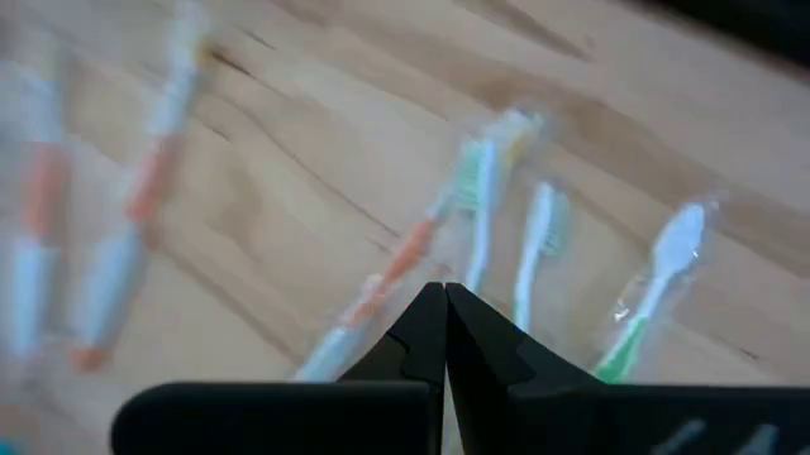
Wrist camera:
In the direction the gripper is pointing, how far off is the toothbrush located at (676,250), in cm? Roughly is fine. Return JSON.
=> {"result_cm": 5}
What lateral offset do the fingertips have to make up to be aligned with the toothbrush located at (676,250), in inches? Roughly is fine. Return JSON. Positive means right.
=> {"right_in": 4}
